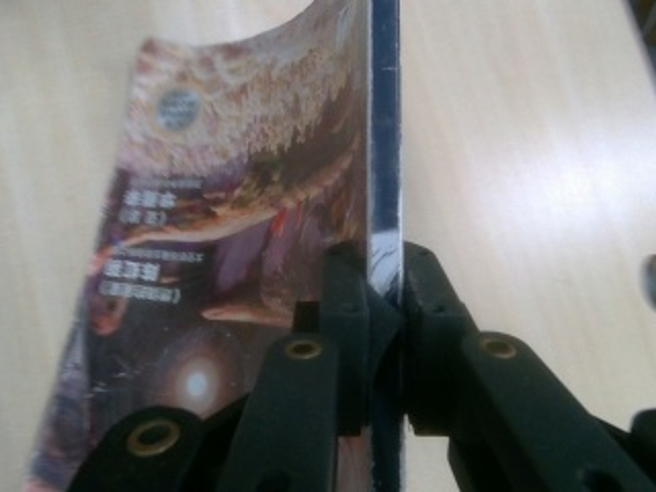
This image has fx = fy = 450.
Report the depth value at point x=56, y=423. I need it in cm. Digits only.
18.6
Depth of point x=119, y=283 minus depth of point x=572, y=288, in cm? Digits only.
-11.1
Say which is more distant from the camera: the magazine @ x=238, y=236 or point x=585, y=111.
point x=585, y=111
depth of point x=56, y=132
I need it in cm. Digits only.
20.8
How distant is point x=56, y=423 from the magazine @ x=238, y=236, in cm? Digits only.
10.8
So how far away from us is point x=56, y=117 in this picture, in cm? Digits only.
20.9
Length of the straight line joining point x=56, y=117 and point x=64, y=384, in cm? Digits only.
12.2
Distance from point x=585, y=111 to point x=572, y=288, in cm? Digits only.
14.6
